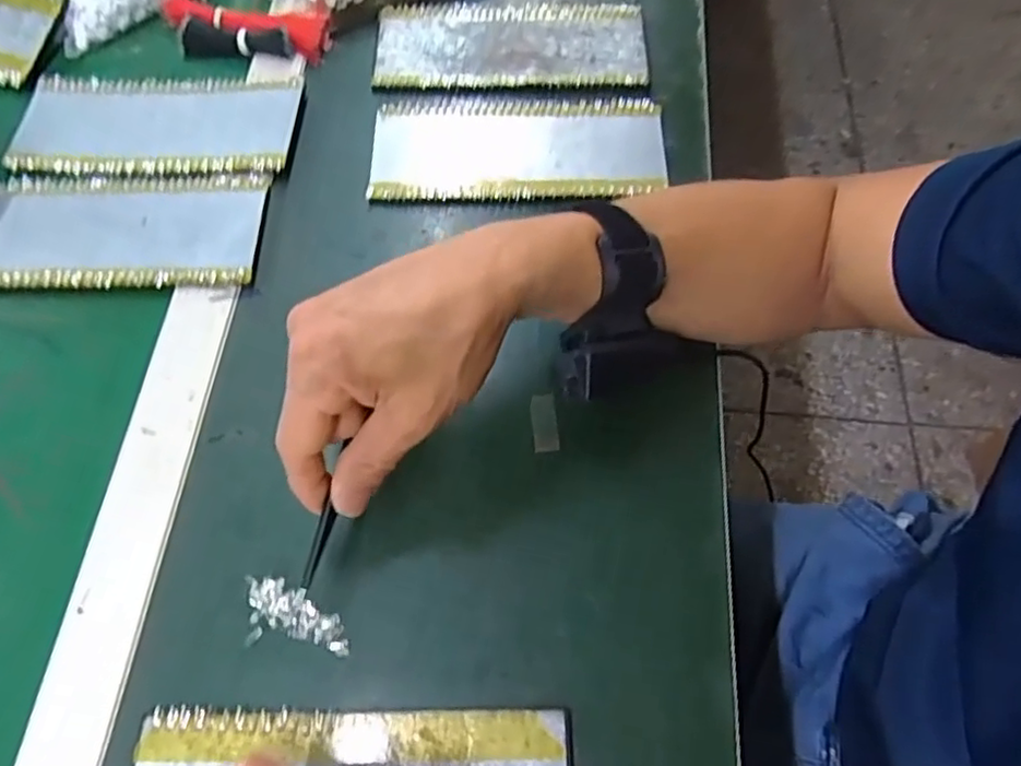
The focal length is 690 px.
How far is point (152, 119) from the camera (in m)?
0.49
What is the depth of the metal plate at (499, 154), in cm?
47.6
